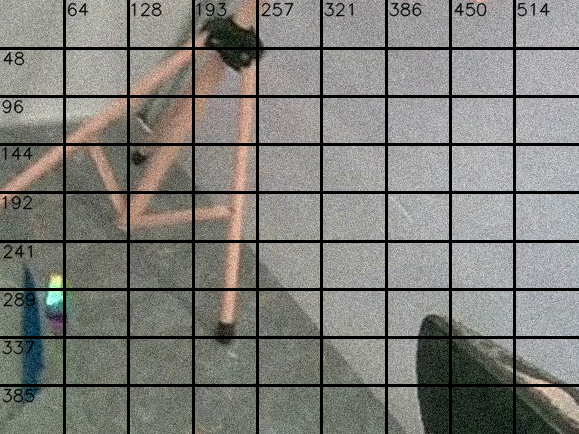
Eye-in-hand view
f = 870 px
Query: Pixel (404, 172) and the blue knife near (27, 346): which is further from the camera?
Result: pixel (404, 172)
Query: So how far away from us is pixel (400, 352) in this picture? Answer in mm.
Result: 1032 mm
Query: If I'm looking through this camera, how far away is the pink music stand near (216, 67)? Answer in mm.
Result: 834 mm
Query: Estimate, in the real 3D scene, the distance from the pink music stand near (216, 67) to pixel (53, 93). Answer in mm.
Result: 319 mm
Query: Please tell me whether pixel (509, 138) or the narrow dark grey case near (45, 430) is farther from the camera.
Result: pixel (509, 138)
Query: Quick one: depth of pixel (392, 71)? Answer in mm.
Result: 989 mm
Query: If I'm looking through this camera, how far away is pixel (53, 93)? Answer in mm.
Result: 1061 mm
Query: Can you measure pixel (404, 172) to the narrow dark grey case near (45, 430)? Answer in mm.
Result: 488 mm
